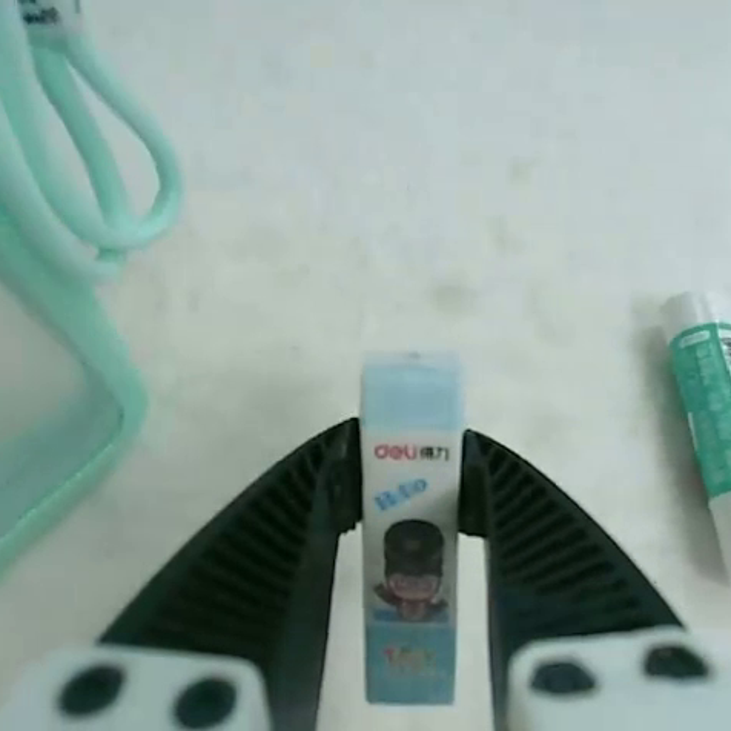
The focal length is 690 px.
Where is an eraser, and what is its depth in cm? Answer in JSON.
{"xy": [410, 516], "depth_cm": 12.4}
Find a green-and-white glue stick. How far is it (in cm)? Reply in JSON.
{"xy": [728, 438], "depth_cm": 18.4}
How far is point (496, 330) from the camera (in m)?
0.216
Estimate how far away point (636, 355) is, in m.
0.214
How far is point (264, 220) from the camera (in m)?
0.233
